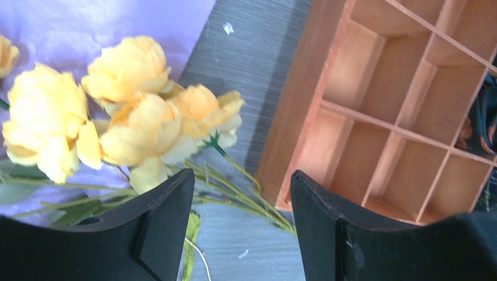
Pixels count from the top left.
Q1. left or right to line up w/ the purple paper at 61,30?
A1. The answer is left.

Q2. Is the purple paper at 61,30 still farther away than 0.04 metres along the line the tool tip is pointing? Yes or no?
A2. Yes

